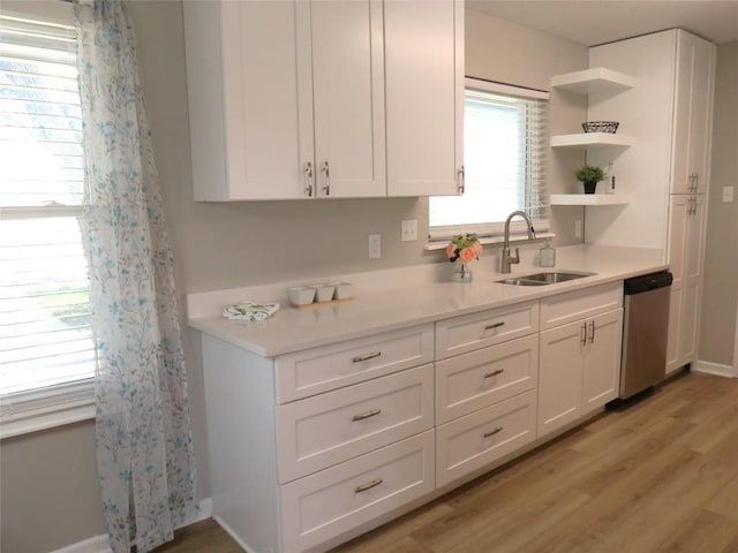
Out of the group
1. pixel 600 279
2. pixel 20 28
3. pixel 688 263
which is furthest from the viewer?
pixel 688 263

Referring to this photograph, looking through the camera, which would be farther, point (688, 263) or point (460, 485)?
point (688, 263)

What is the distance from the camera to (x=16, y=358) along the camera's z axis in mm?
1945

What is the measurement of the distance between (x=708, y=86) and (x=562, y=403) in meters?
2.53

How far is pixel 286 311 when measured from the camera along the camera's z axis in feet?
7.93

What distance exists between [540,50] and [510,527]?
2.82 m

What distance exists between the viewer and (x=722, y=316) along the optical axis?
4184 millimetres

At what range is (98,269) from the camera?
2.00 meters

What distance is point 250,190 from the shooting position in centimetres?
208

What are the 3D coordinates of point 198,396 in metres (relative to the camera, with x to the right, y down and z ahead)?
(-0.69, 0.49, 2.36)

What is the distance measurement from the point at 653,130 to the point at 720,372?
1.83 m

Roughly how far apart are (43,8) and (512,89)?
8.25 ft

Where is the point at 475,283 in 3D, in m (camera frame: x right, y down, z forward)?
(0.57, 0.04, 3.07)

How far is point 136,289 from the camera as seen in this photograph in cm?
206

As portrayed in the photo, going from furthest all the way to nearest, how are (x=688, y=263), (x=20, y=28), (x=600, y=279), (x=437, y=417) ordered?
(x=688, y=263) > (x=600, y=279) > (x=437, y=417) > (x=20, y=28)

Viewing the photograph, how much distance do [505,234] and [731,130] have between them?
2.00 m

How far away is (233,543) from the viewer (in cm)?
227

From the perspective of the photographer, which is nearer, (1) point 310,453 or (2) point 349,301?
(1) point 310,453

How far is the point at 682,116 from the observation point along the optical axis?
376 centimetres

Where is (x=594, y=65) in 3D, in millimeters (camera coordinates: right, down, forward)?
(1568, -1472, 4035)

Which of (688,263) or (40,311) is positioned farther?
(688,263)

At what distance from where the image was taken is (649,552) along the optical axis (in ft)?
7.14

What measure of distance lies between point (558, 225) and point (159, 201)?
277 cm
